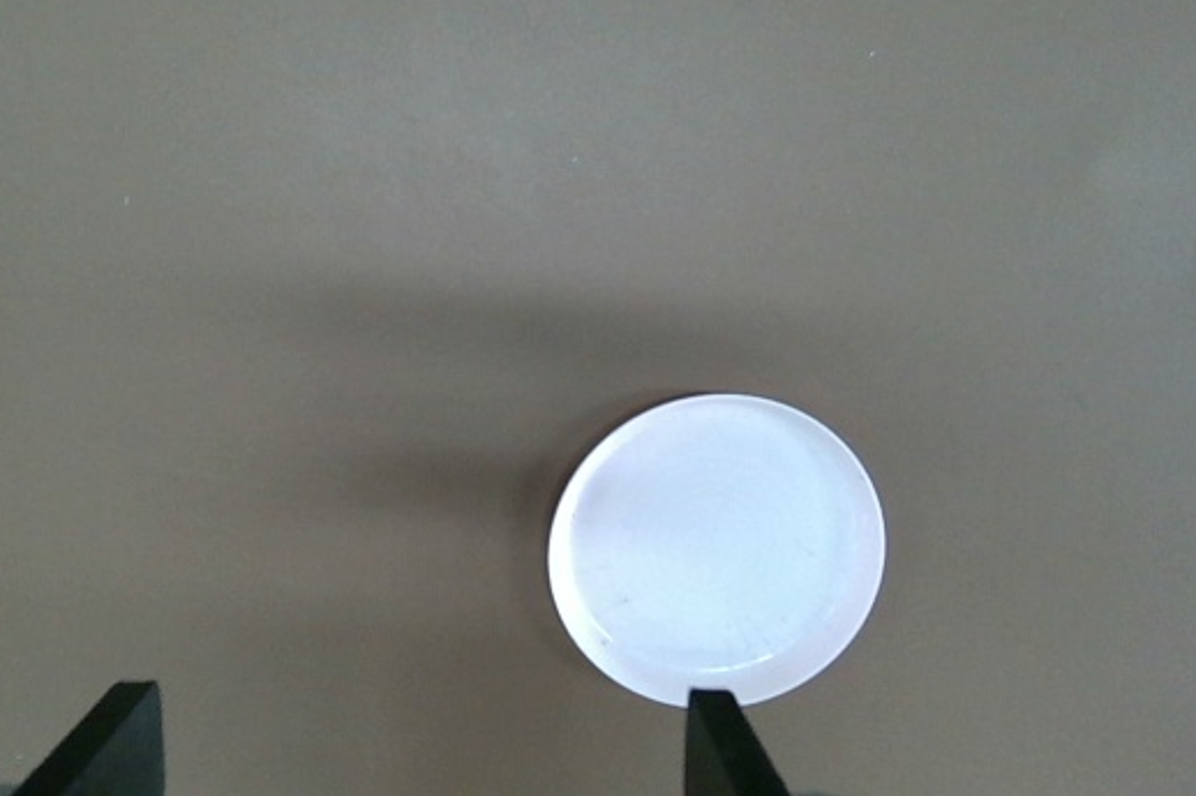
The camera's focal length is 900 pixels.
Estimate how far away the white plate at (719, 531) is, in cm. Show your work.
Real span: about 18.6 cm
Opposite edges: (550, 550), (883, 550)
Span in pixels = 883 - 550 = 333 px
Depth = focal length * real span / span in pixels = 900 * 18.6 / 333 = 50.3 cm
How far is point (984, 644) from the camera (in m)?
0.521
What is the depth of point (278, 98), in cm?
47.0
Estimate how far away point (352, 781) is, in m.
0.547
